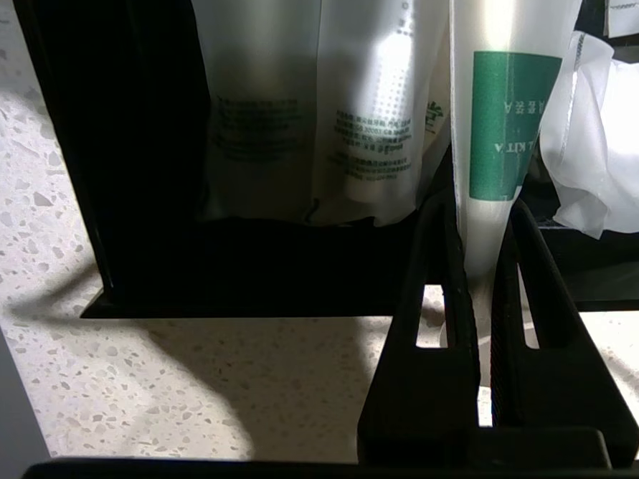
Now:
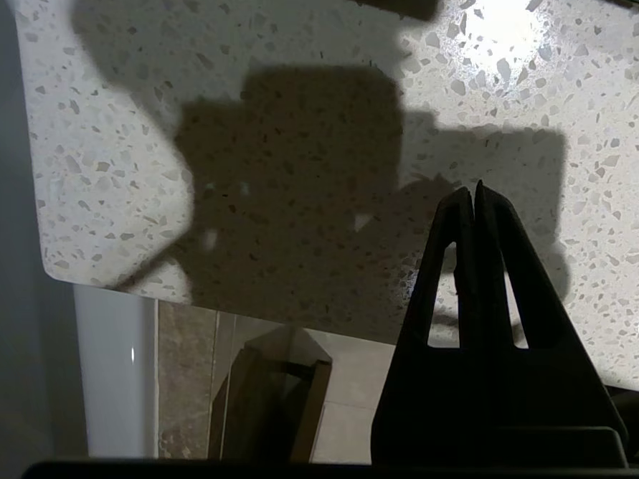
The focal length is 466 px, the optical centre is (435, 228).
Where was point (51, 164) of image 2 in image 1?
[56, 426]
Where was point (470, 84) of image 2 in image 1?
hidden
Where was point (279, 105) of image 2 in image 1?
[224, 349]
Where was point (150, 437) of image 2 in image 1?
out of view
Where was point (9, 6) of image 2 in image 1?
[0, 334]
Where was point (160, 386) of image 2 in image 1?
out of view
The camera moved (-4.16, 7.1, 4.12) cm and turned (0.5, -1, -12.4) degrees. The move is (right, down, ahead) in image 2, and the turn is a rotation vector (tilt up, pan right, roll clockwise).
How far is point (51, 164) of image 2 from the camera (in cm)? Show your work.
Same point in image 1: (56, 426)
Lens distortion: small
Without the rotation = (56, 426) rotated by (-0.5, 1, 12.4) degrees = (35, 344)
Parallax in y = 344 - 164 = 180 px
Pixels from centre = 344 - 228 = 116 px
Depth = (focal length · move down - pixels from centre · move ahead) / parallax = (466 · 7.1 - 116 · 4.12) / 180 = (3308.6 - 477.92) / 180 = 2830.68 / 180 = 15.7 cm
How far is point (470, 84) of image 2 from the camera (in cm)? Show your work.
Same point in image 1: hidden, so can't triangulate
Depth ≈ 14.8 cm
